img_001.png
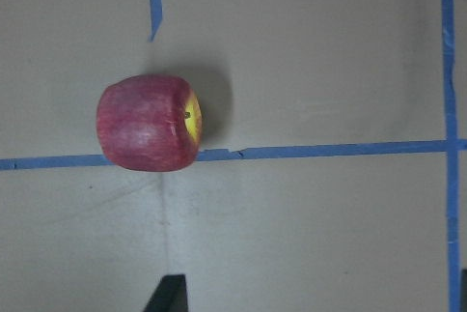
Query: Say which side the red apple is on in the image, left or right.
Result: left
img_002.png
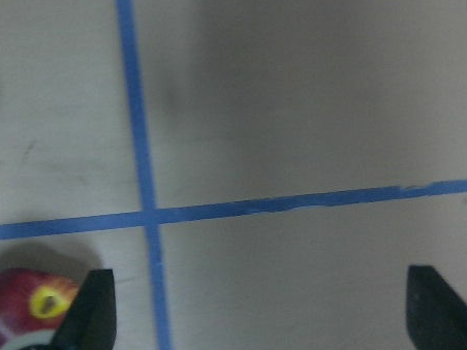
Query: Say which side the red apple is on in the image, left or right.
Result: left
